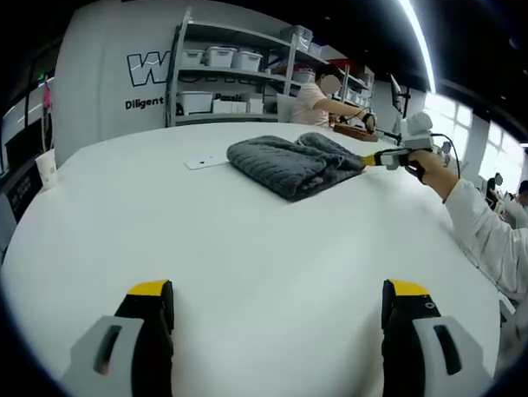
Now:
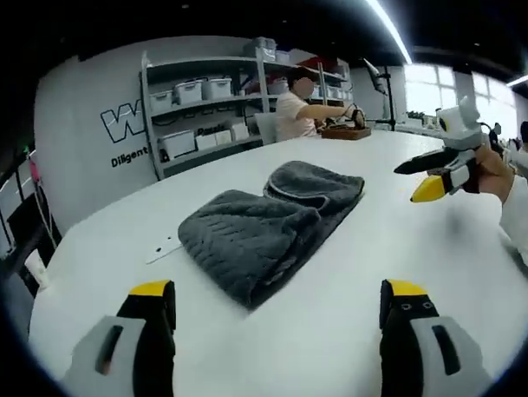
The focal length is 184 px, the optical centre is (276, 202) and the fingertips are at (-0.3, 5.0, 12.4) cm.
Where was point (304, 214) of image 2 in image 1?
[332, 156]
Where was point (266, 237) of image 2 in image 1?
[305, 162]
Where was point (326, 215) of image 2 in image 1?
[339, 169]
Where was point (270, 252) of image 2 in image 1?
[311, 167]
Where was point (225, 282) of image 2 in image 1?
[274, 179]
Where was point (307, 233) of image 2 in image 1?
[330, 170]
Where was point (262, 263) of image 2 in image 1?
[306, 171]
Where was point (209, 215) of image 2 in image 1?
[258, 144]
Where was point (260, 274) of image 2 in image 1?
[305, 176]
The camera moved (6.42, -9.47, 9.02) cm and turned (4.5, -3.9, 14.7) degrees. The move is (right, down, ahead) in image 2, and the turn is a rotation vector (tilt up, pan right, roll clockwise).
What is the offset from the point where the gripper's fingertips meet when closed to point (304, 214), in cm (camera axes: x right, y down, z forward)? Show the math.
In image 1: (332, 156)
Lens distortion: too large to triangulate
Estimated depth ≈ 20.7 cm
Right of the camera = (x − centre x) × depth / focal length = (304 − 276) × 20.7 / 184 = 3.1 cm
Down from the camera = (y − centre y) × depth / focal length = (214 − 202) × 20.7 / 184 = 1.3 cm
Offset = (right, down, depth) − fingertips = (3.1, 1.3, 20.7) − (-0.3, 5.0, 12.4) = (3.4, -3.7, 8.3) cm
Would closing now pinch that exact spot? no
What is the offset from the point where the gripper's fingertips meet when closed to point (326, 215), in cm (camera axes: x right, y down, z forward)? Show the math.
In image 1: (339, 169)
Lens distortion: too large to triangulate
Estimated depth ≈ 27.2 cm
Right of the camera ≈ 7.6 cm
Down from the camera ≈ 2.1 cm
Offset = (right, down, depth) − fingertips = (7.6, 2.1, 27.2) − (-0.3, 5.0, 12.4) = (7.9, -2.9, 14.8) cm
Would closing now pinch that exact spot? no
